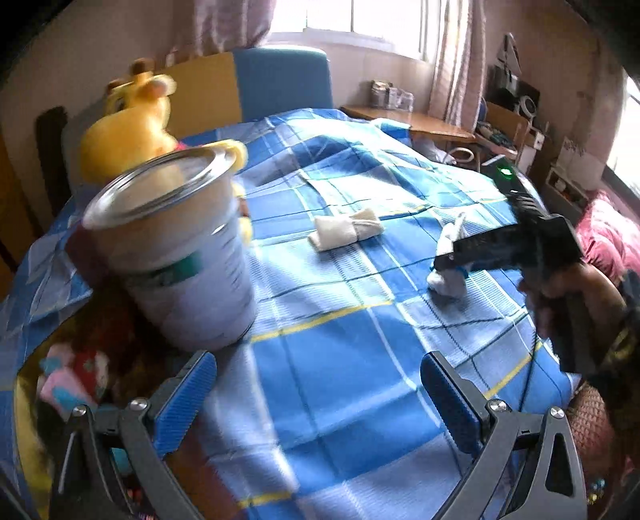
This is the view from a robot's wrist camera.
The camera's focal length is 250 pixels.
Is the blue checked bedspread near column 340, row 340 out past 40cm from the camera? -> no
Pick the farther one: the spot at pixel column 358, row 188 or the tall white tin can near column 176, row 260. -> spot at pixel column 358, row 188
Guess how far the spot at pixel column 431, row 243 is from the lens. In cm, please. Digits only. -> 35.2
